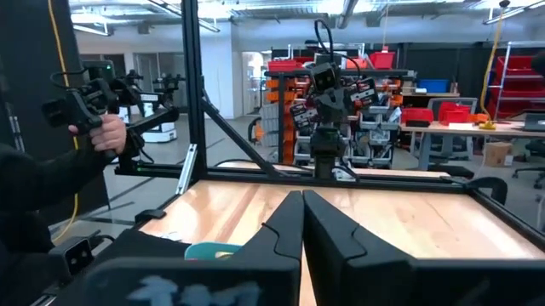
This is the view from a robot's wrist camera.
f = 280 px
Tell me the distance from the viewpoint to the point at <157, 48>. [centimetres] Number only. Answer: 473.4
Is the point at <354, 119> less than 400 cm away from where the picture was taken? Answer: yes
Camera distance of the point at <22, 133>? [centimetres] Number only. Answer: 192.7
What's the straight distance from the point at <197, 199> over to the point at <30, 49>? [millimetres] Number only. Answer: 2149
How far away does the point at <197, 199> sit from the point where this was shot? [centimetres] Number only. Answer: 66.5
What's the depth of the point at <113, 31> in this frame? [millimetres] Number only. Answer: 4741
